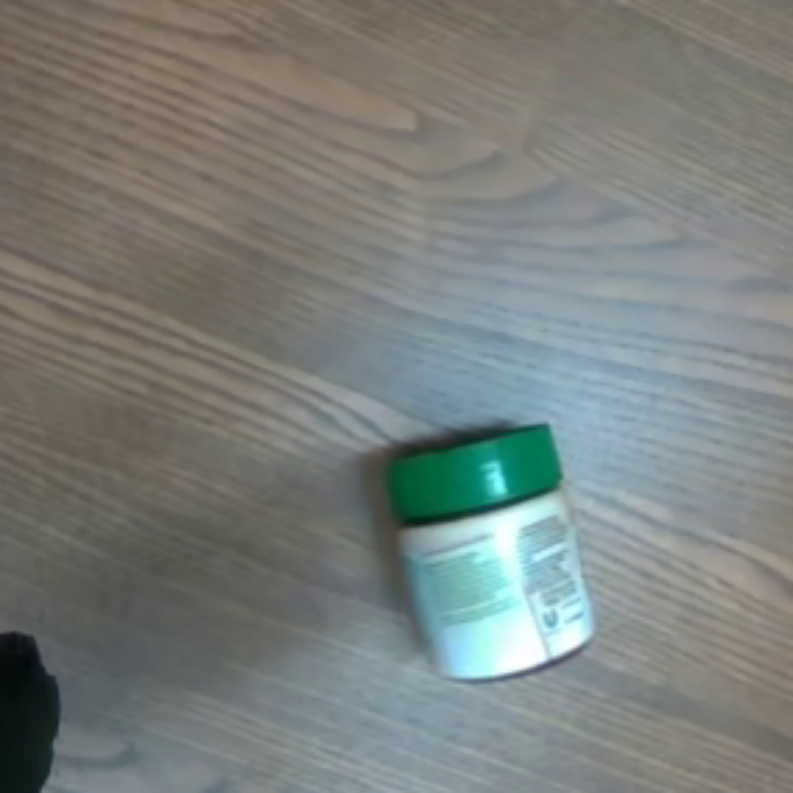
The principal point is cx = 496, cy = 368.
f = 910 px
Relative to the camera, what is the 3D location of the green lid? Give three values in meters along the axes x right, y up, z backward.
(-0.012, -0.040, -0.329)
